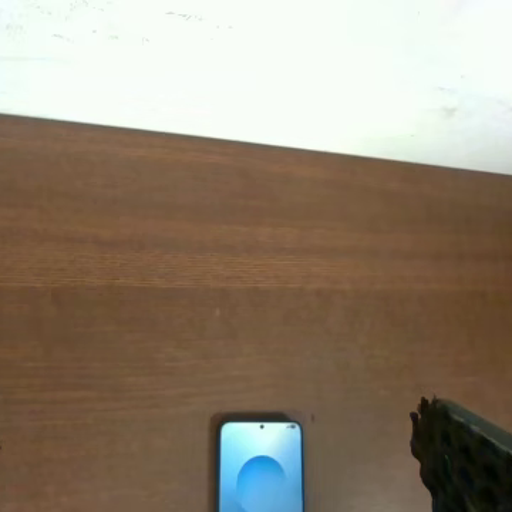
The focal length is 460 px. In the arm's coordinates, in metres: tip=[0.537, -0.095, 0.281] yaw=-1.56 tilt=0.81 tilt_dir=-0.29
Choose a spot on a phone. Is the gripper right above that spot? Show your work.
Phone: at (259, 443)
Going straight down, the gripper lands at: (96, 408)
Gap right in the image: about 0.134 m
Gap up in the image: about -0.026 m
Image right, in the arm's axes = (cos(yaw), sin(yaw)) = (cos(-1.56), sin(-1.56)) = (0.011, -1.000)
Image up, in the arm's axes = (-sin(yaw), cos(yaw)) = (1.000, 0.011)
Move = gap right * image right + gap up * image up = 0.134 * (0.011, -1.000) + (-0.026) * (1.000, 0.011) = (-0.025, -0.134) m
Target = tip + move = (0.537, -0.095) + (-0.025, -0.134) = (0.512, -0.229) m
Length of the move = sqrt((-0.025)^2 + (-0.134)^2) = 0.136 m
Lined up (within 0.02 m)? 0.136 >= 0.02, so no
